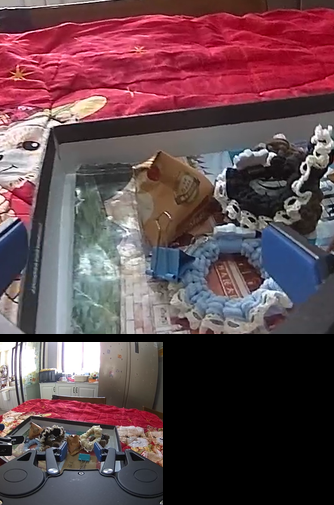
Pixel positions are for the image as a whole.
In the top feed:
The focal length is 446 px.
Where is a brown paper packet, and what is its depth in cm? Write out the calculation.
Position in the image: (173, 195)
Endpoints: (170, 154), (178, 236)
Span in the image = √((178 - 170)² + (236 - 154)²) = 82 px
Actual span ≈ 4.4 cm
Depth = focal length × actual span / span in the image = 446 × 4.4 / 82 = 23.9 cm
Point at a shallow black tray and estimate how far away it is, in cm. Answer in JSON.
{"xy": [41, 209], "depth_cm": 23.4}
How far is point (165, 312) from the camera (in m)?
0.20
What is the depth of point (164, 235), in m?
0.23
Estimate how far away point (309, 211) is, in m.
0.23
